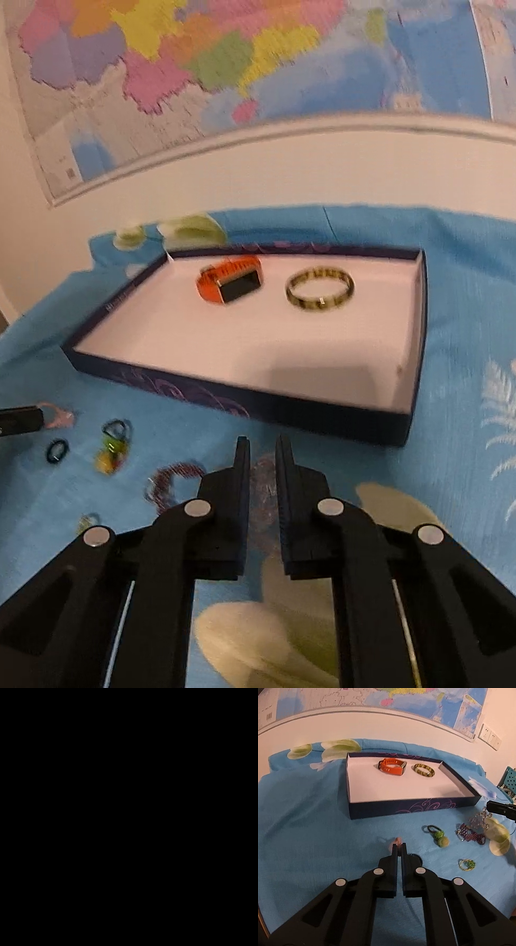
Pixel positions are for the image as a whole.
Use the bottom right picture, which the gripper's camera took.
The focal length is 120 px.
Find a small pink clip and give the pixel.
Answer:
[397,841]

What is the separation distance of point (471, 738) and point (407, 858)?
0.60 metres

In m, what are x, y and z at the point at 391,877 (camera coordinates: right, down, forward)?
(0.003, 0.041, 0.077)

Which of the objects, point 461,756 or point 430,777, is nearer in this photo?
point 430,777

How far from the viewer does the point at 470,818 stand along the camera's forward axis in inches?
8.52

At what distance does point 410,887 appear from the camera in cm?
6.7

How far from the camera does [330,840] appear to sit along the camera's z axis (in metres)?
0.14

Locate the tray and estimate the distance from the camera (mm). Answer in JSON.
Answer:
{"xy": [413, 806], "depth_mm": 185}

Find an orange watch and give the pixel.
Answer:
[392,767]

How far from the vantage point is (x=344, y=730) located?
279 mm

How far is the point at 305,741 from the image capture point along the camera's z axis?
0.26 metres

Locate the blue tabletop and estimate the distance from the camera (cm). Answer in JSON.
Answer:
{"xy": [307, 839], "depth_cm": 13.3}

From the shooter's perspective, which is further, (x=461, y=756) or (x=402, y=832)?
(x=461, y=756)

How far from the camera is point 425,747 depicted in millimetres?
378

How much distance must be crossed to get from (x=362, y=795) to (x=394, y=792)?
6.1 centimetres

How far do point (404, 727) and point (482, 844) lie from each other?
0.39 m

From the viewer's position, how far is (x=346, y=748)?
0.31 m

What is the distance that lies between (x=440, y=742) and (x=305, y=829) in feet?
1.64

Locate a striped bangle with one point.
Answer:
[424, 770]

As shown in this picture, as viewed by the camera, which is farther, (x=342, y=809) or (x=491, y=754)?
(x=491, y=754)

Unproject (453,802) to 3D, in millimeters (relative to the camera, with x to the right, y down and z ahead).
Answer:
(128, -28, 210)

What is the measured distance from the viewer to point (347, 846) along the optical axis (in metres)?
0.14
